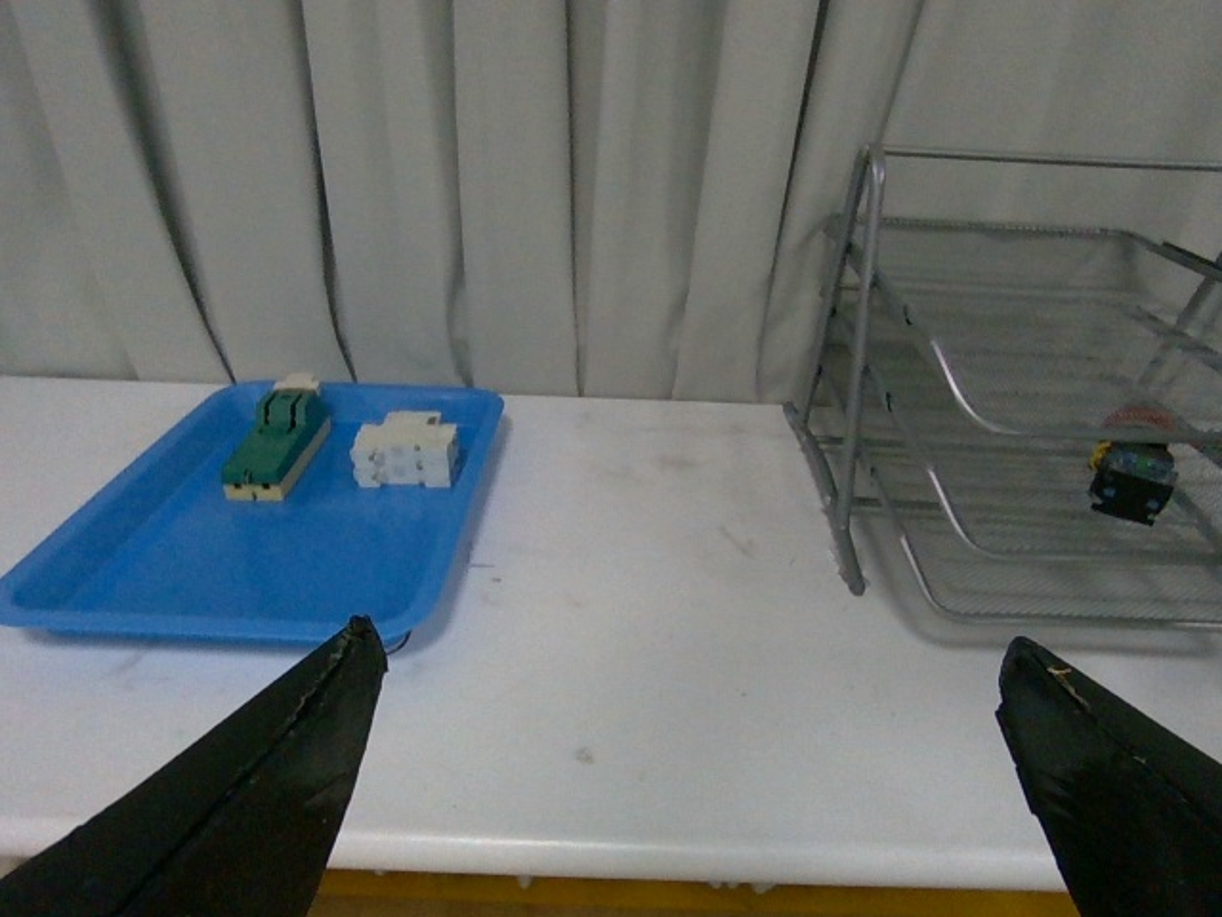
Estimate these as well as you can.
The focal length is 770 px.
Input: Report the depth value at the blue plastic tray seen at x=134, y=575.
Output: 50.8cm.
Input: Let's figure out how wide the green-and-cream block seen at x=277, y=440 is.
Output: 5.1cm.
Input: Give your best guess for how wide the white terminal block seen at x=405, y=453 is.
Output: 8.1cm.
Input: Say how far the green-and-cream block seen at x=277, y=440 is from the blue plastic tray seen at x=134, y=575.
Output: 14.6cm.
